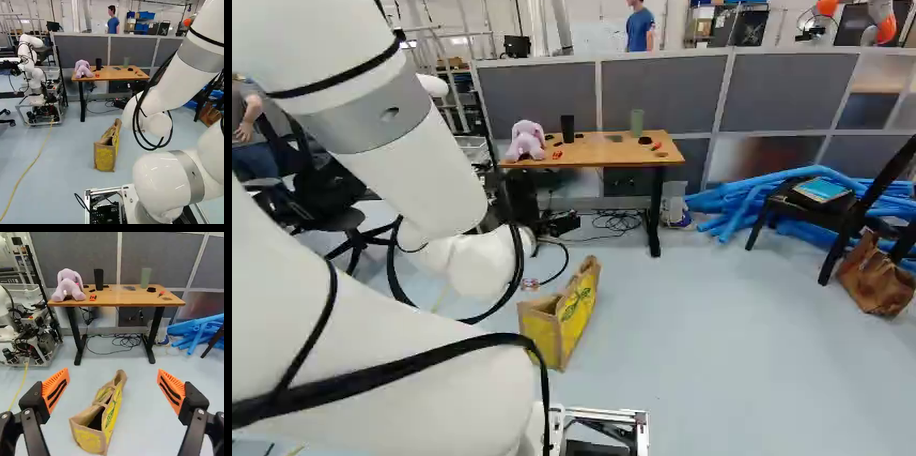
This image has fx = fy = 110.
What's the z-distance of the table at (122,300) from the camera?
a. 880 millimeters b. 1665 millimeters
a.
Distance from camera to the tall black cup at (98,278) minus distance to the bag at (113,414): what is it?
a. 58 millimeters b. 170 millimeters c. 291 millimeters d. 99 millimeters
c.
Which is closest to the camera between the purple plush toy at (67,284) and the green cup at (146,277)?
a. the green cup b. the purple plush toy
b.
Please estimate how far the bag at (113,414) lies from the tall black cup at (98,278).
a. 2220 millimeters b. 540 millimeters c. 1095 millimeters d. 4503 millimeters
c.
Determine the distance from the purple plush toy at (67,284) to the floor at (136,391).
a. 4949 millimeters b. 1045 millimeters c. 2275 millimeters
b.
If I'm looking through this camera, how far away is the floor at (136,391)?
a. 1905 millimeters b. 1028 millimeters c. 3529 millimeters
b.
